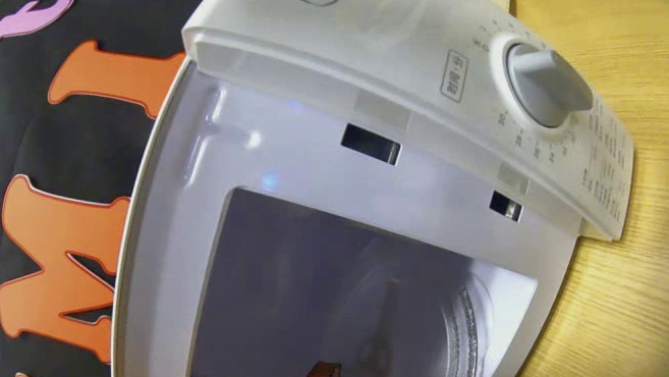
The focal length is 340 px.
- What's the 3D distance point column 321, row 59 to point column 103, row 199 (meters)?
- 0.55 meters.
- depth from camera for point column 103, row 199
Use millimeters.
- 464 millimeters.
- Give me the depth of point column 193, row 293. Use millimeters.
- 101 millimeters.
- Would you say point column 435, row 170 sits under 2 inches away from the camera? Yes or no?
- No.
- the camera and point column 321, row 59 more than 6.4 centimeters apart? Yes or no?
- Yes.
